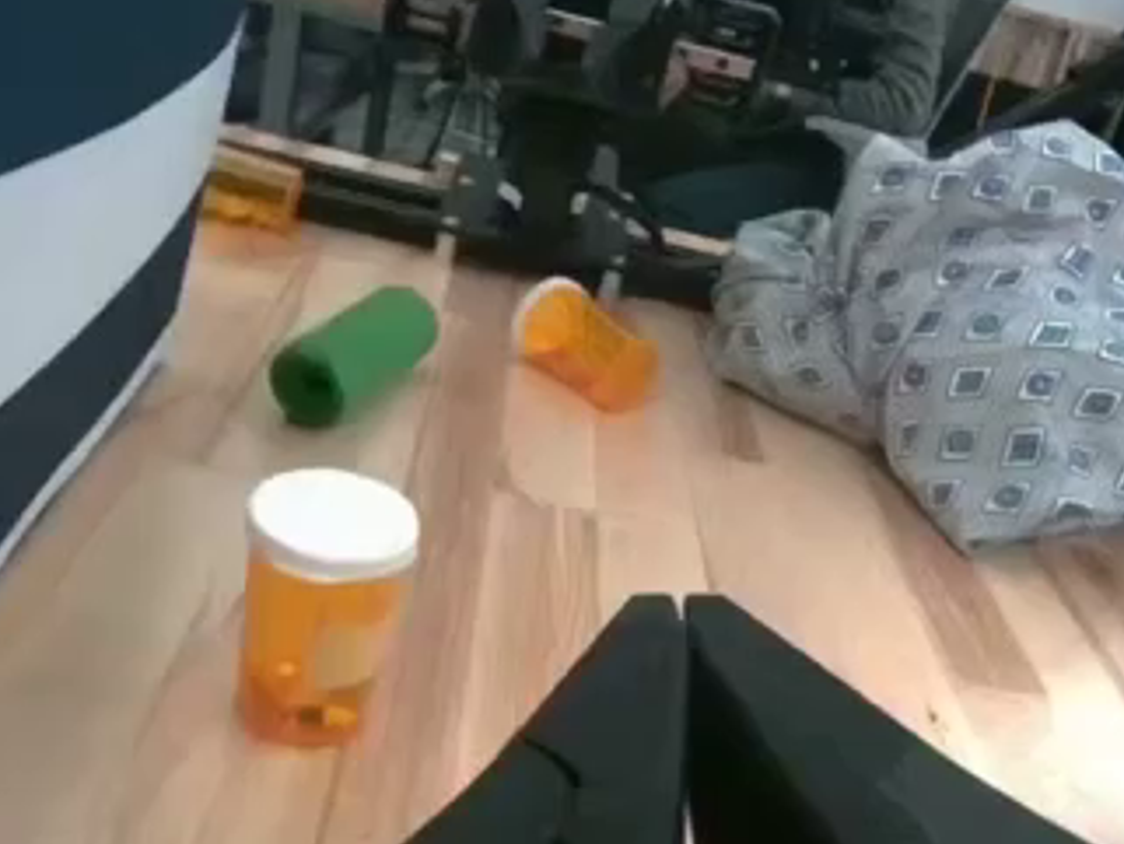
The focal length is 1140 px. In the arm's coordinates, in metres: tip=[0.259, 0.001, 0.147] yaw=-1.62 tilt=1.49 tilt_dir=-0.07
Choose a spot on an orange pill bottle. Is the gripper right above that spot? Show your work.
Orange pill bottle: at (327, 520)
Where the gripper would land: below the picture
Gap right in the picture ≈ -0.061 m
Gap up in the picture ≈ 0.181 m
Picture right, in the arm's axes = (cos(yaw), sin(yaw)) = (cos(-1.62), sin(-1.62)) = (-0.049, -0.999)
Picture up, in the arm's axes = (-sin(yaw), cos(yaw)) = (0.999, -0.049)
Move = gap right × picture right + gap up × picture up = -0.061 × (-0.049, -0.999) + 0.181 × (0.999, -0.049) = (0.184, 0.052) m
Goal = tip + move = (0.259, 0.001) + (0.184, 0.052) = (0.443, 0.053) m
Distance to move = √(0.184² + 0.052²) = 0.191 m
Lined up (within 0.02 m)? 0.191 ≥ 0.02, so no
